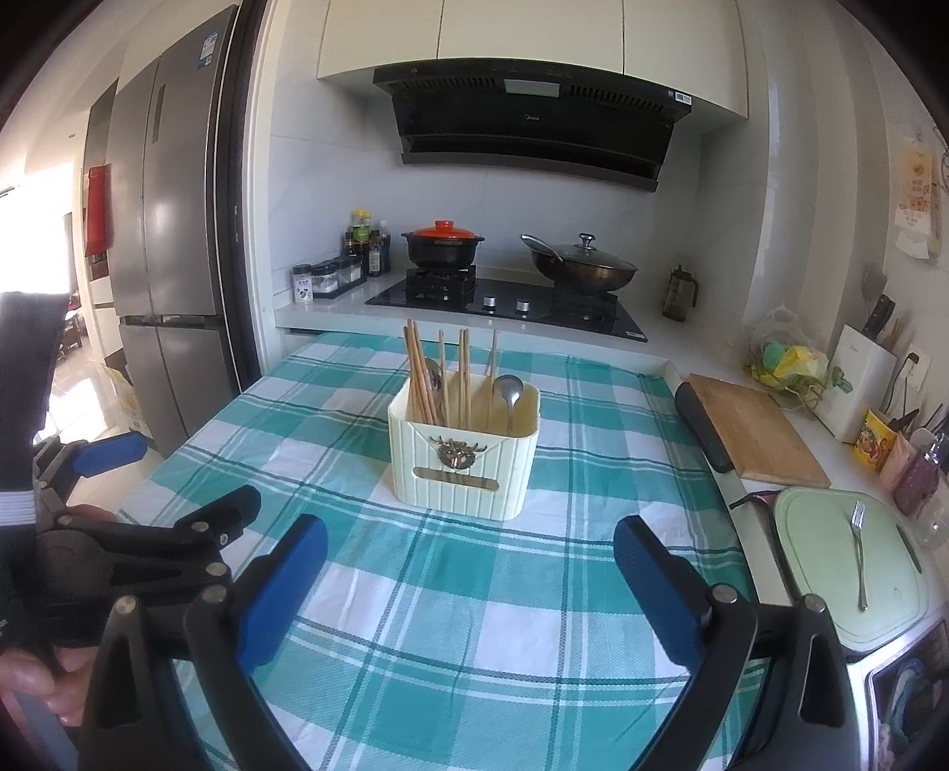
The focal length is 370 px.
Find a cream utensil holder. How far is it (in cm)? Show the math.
Location: (475, 472)
Edge pixels: (389, 431), (533, 455)
Apparent size = √((533 − 389)² + (455 − 431)²) = 146 px
True size ≈ 15.5 cm
Distance = focal length × true size ÷ apparent size = 370 × 15.5 ÷ 146 = 39.3 cm
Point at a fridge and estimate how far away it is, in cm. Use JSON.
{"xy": [172, 271], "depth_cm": 81.7}
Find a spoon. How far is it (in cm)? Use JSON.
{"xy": [509, 386], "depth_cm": 45.2}
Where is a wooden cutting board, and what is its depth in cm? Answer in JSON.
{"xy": [766, 448], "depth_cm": 43.6}
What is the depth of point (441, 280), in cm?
103.0
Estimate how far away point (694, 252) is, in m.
1.02
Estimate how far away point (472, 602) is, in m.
0.33
